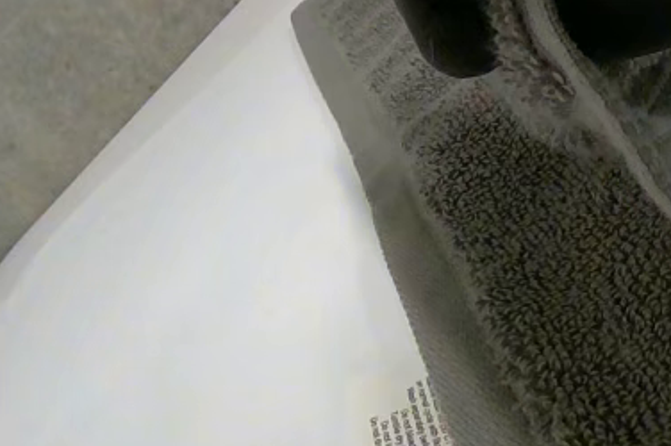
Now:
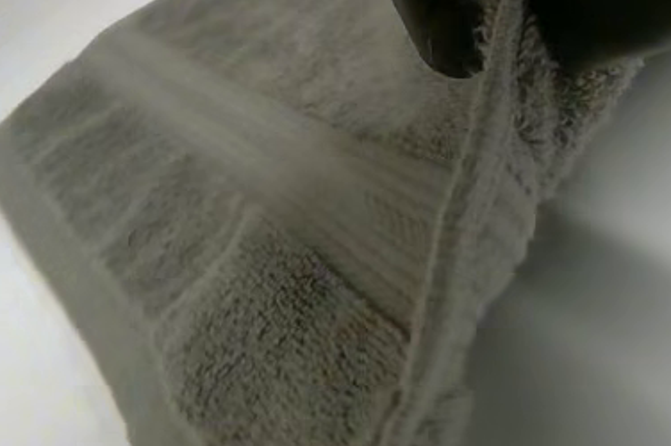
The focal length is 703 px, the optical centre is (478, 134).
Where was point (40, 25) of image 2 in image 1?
[291, 3]
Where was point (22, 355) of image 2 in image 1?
[322, 312]
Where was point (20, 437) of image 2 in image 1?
[333, 402]
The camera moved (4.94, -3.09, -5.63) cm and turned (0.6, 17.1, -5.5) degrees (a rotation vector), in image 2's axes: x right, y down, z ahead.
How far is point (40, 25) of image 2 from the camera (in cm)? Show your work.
In image 1: (291, 3)
Lens distortion: small
Without the rotation = (291, 3) rotated by (-0.6, -17.1, 5.5) degrees = (56, -37)
Parallax in y = -37 - 25 = -62 px
Pixels from centre = -37 - 134 = -171 px
Depth = (focal length × move down - pixels from centre × move ahead) / parallax = (703 × (-3.09) - (-171) × (-5.63)) / (-62) = (-2172.27 - 962.73) / (-62) = -3135 / (-62) = 50.6 cm
